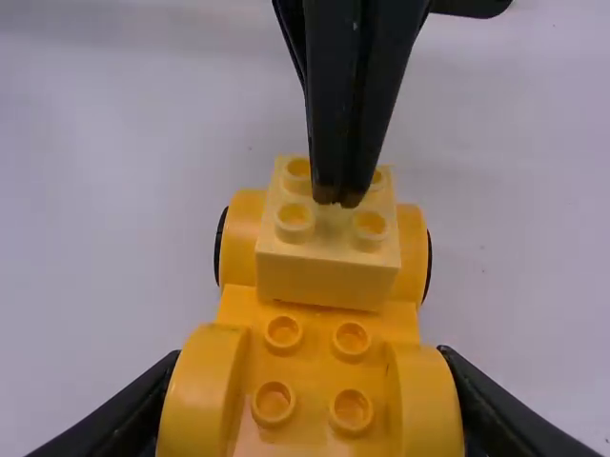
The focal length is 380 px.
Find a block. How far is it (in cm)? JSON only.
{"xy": [325, 256], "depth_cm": 8.1}
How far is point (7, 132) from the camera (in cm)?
17.5
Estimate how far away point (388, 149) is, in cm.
18.3
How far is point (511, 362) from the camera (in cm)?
11.1
